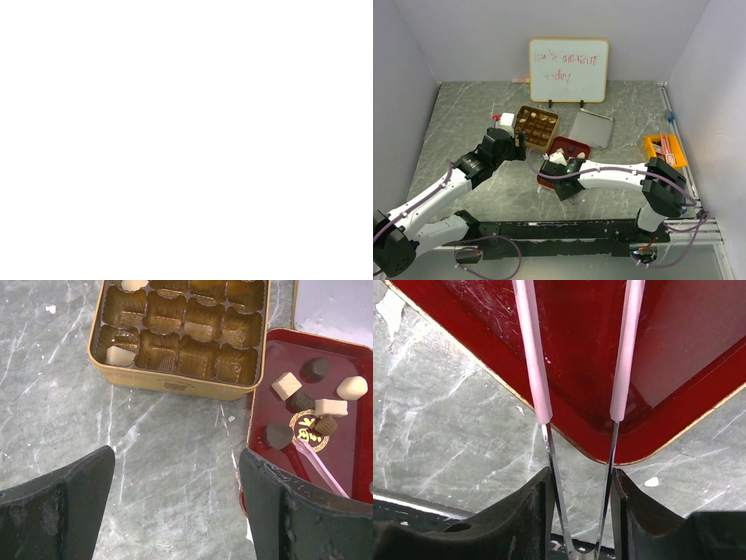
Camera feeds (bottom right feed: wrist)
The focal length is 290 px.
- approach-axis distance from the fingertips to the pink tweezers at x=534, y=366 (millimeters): 14
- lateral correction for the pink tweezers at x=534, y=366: left
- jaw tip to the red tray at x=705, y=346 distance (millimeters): 95
